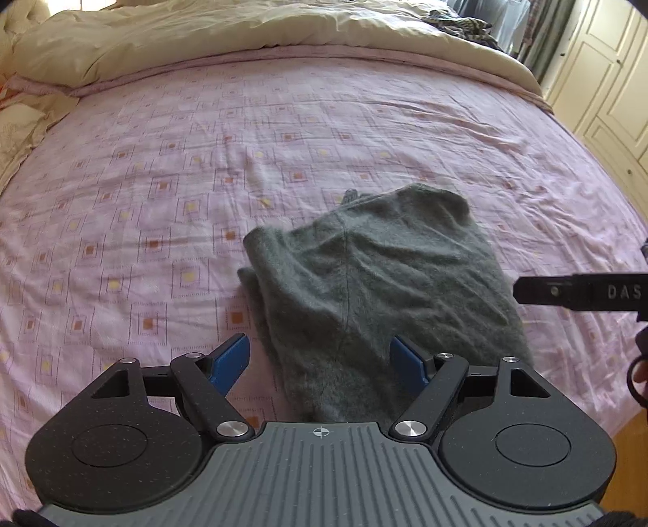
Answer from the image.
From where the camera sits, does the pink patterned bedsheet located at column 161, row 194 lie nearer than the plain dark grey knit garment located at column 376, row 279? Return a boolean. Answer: false
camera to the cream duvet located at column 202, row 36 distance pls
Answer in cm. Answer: 47.4 centimeters
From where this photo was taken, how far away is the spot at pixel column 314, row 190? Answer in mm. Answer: 304 millimeters
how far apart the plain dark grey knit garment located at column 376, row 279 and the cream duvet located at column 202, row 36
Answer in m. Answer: 0.659 meters
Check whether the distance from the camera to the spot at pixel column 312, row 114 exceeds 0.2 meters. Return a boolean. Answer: true
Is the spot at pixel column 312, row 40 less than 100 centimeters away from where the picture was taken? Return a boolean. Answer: true
